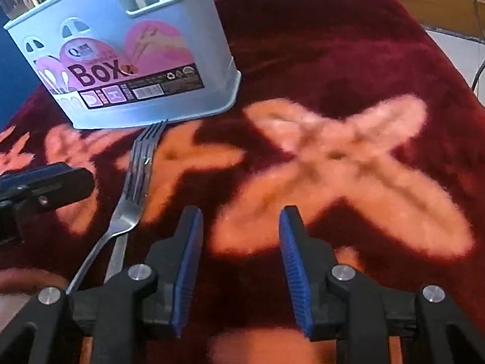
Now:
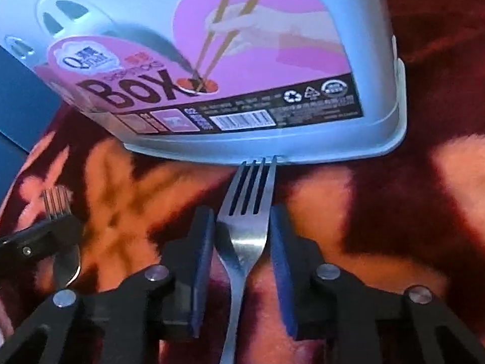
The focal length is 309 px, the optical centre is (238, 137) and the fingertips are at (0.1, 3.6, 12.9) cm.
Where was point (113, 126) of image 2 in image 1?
[73, 105]
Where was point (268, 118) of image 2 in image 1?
[160, 89]
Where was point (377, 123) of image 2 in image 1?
[213, 93]
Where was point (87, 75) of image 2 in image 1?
[77, 61]
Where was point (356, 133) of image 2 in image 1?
[203, 98]
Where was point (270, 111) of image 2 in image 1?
[161, 85]
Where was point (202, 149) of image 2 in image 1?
[125, 116]
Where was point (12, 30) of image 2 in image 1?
[34, 33]
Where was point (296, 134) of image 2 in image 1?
[173, 100]
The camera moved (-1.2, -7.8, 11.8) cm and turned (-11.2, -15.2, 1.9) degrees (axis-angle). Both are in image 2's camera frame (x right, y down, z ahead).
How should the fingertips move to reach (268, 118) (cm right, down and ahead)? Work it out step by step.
In image 1: (160, 89)
Lens distortion: small
With the camera's turn undone = (160, 89) rotated by (11.2, 15.2, -1.9) degrees = (239, 28)
Shift in y = 28 - 118 = -90 px
Pixels from centre = 28 - 137 = -109 px
Depth = (focal length * move down - pixels from centre * move ahead) / shift = (309 * (-7.8) - (-109) * 11.8) / (-90) = (-2410.2 - (-1286.2)) / (-90) = -1124 / (-90) = 12.5 cm
Right of the camera = (x - centre x) * depth / focal length = (268 - 238) * 12.5 / 309 = 1.2 cm
Down from the camera = (y - centre y) * depth / focal length = (118 - 137) * 12.5 / 309 = -0.8 cm
Offset = (right, down, depth) - fingertips = (1.2, -0.8, 12.5) - (0.1, 3.6, 12.9) = (1.1, -4.4, -0.4) cm
Is that point where the fingertips would close? no
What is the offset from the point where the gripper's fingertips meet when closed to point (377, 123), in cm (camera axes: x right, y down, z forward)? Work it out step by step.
In image 1: (213, 93)
Lens distortion: large, but it mostly cancels out here
With the camera's turn undone = (213, 93) rotated by (11.2, 15.2, -1.9) degrees = (294, 27)
Shift in y = 27 - 123 = -96 px
Pixels from centre = 27 - 137 = -110 px
Depth = (focal length * move down - pixels from centre * move ahead) / shift = (309 * (-7.8) - (-110) * 11.8) / (-96) = (-2410.2 - (-1298)) / (-96) = -1112.2 / (-96) = 11.6 cm
Right of the camera: about 5.6 cm
Down from the camera: about -0.5 cm
Offset = (right, down, depth) - fingertips = (5.6, -0.5, 11.6) - (0.1, 3.6, 12.9) = (5.5, -4.1, -1.3) cm
Is that point where the fingertips would close? no
